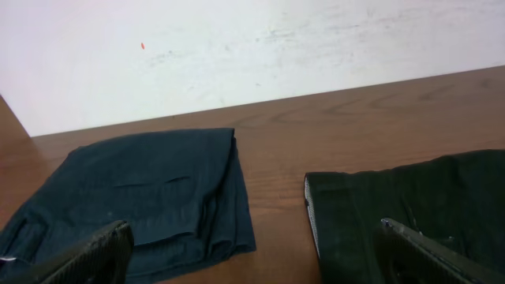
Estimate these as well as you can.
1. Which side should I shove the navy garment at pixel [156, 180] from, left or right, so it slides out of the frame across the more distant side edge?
left
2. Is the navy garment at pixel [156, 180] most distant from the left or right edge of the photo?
right
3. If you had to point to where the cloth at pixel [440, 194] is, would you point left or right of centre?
right
